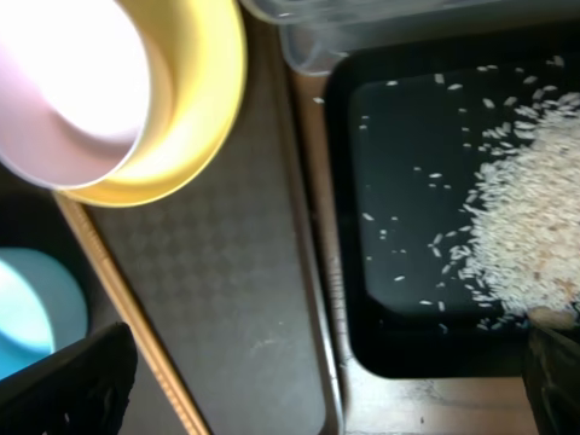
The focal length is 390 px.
<question>The yellow plate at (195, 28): how do the jaws need to move on all three axes to get there? No need to be exact.</question>
<answer>Left 85 millimeters, up 77 millimeters and forward 208 millimeters</answer>
<question>Looking at the image, is the black tray at (412, 134) situated on the gripper's left or right?</question>
<answer>Right</answer>
<question>Range to the black tray at (412, 134)? No need to be exact.</question>
<answer>248 millimeters</answer>
